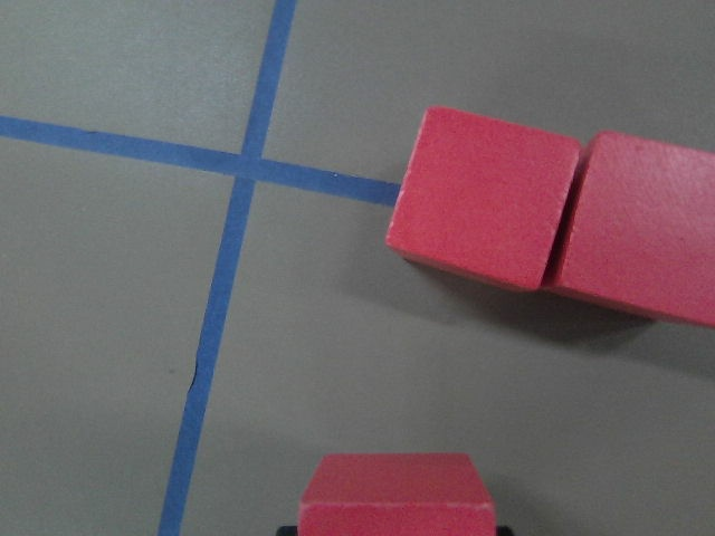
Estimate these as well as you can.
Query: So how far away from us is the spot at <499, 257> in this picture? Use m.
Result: 0.162 m
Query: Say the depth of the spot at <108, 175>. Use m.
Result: 0.244 m
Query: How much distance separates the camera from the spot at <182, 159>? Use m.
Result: 0.238 m
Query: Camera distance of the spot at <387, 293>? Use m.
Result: 0.219 m
